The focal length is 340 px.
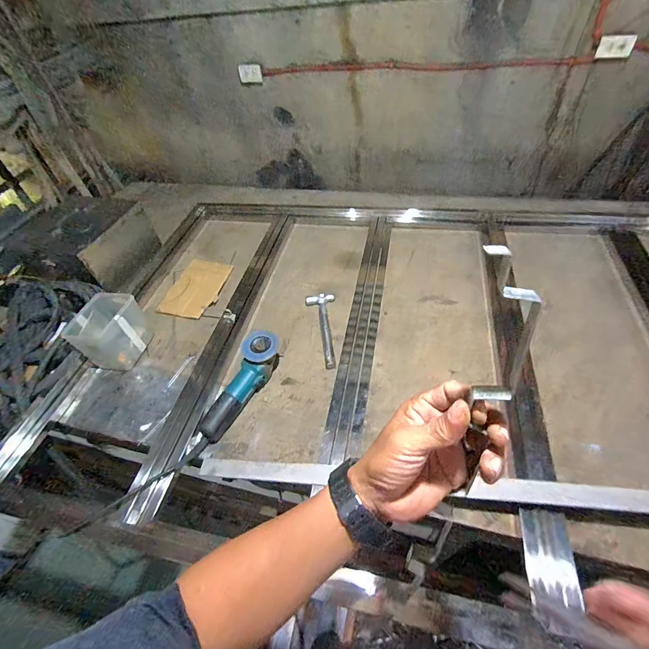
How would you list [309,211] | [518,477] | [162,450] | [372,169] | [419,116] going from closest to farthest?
[518,477]
[162,450]
[309,211]
[419,116]
[372,169]

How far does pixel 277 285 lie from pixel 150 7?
5.062 ft

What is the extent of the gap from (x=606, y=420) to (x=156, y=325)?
1.189 metres

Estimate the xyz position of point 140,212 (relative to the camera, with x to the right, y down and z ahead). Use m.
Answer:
(-0.627, -0.382, 1.172)

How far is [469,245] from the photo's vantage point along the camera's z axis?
1.195m

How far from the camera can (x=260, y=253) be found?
47.81 inches

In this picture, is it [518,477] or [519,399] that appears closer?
[518,477]

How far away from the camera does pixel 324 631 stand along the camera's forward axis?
115.9 cm

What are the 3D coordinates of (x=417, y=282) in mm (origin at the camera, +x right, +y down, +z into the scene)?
(297, -132, 1100)

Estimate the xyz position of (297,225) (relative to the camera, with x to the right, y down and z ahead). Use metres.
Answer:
(-0.104, -0.380, 1.323)

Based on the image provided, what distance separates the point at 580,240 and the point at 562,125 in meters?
0.825

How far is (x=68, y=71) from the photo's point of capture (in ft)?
5.774

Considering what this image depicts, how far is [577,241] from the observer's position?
1123 millimetres

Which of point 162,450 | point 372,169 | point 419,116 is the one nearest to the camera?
point 162,450

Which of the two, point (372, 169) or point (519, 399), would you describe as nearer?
point (519, 399)

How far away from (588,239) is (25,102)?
93.84 inches

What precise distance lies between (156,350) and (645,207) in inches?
69.29

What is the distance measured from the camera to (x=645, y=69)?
134.5cm

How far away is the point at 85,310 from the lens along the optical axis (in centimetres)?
92.2

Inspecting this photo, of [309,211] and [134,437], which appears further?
[309,211]

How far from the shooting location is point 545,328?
0.919 metres

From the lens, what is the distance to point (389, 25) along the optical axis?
59.81 inches

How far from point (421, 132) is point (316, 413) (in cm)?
163.5
